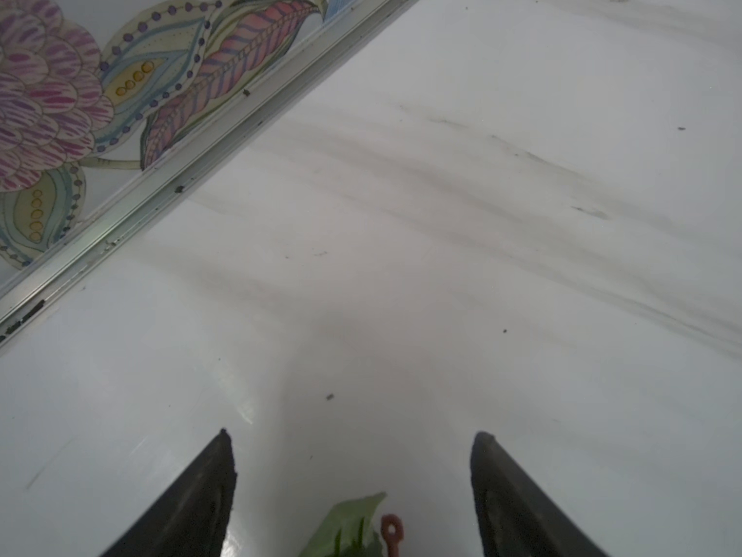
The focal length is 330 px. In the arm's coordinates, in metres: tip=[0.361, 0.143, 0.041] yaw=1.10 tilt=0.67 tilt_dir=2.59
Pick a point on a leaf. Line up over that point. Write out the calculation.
Leaf: at (28, 218)
Spot straight below the gripper: (349, 425)
Gap right in the picture: about -0.158 m
Gap up in the picture: about 0.086 m
Picture right, in the arm's axes = (cos(yaw), sin(yaw)) = (cos(1.10), sin(1.10)) = (0.454, 0.891)
Picture up, in the arm's axes = (-sin(yaw), cos(yaw)) = (-0.891, 0.454)
Move = gap right * picture right + gap up * picture up = -0.158 * (0.454, 0.891) + 0.086 * (-0.891, 0.454) = (-0.148, -0.102) m
Target = tip + move = (0.361, 0.143) + (-0.148, -0.102) = (0.213, 0.041) m
Distance to move = sqrt((-0.148)^2 + (-0.102)^2) = 0.180 m
Lined up before moving (within 0.02 m)? 0.180 >= 0.02, so no
